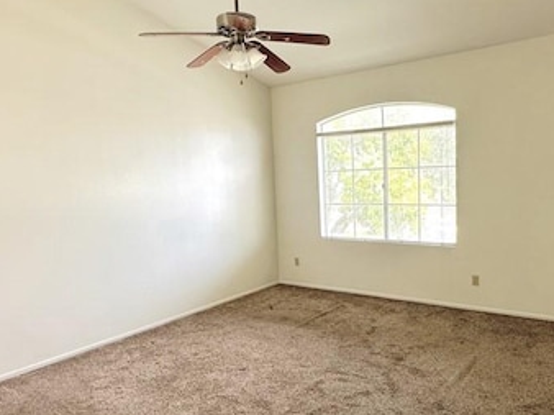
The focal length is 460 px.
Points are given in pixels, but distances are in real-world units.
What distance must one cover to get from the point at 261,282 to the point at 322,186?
57.5 inches

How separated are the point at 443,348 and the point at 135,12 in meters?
4.07

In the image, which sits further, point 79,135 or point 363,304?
point 363,304

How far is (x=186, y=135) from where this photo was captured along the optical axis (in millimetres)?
4932

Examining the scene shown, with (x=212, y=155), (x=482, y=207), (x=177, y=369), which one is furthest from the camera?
(x=212, y=155)

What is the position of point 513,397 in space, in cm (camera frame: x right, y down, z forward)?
(149, 120, 266)

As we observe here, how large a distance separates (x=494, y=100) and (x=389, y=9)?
52.9 inches

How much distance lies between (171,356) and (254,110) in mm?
3107

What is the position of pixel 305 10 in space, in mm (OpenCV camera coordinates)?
(273, -1700, 4017)

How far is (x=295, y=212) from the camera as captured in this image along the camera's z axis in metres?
5.87

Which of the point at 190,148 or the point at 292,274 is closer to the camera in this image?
the point at 190,148

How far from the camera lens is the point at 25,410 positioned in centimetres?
315

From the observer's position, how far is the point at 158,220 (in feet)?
15.4

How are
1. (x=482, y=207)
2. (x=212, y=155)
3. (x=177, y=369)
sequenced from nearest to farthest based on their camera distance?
(x=177, y=369), (x=482, y=207), (x=212, y=155)

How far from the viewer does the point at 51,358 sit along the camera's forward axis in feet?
12.9

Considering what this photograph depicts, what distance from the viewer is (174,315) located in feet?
15.9

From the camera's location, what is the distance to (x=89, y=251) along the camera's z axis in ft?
13.8

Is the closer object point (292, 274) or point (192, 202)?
point (192, 202)

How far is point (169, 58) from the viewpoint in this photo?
4735 millimetres

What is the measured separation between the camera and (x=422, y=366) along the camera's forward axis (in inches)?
127

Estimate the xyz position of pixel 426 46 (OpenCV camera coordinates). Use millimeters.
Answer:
(1468, -1552, 4314)

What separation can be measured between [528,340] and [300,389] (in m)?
1.98

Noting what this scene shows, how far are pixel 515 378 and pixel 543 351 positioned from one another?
57 cm
